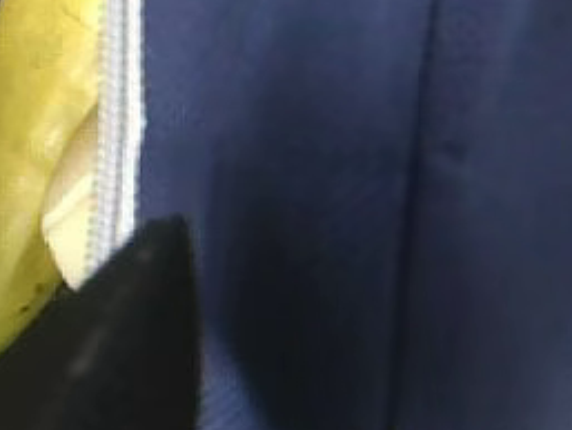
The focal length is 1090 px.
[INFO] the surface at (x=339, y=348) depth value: 11.9 cm
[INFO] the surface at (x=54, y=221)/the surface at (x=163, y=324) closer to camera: the surface at (x=163, y=324)
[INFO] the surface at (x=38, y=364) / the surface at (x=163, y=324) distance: 1.8 cm
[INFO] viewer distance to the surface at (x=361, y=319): 11.6 cm
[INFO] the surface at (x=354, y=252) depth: 11.4 cm
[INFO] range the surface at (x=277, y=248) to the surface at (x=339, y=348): 1.3 cm
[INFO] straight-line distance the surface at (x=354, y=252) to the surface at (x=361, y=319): 0.7 cm
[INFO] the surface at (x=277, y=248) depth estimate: 11.8 cm
